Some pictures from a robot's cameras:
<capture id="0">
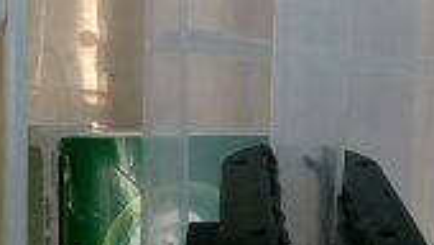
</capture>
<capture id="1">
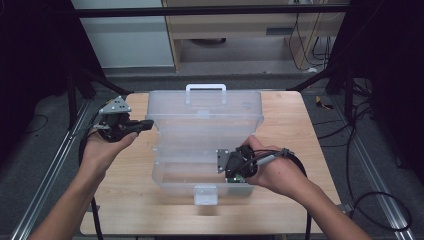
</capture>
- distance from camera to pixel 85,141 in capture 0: 6.6 inches
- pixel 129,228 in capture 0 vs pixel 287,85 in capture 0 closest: Pixel 287,85 in capture 0
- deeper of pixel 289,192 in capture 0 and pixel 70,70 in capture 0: Pixel 70,70 in capture 0
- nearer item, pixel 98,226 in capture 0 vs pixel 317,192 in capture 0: Pixel 317,192 in capture 0
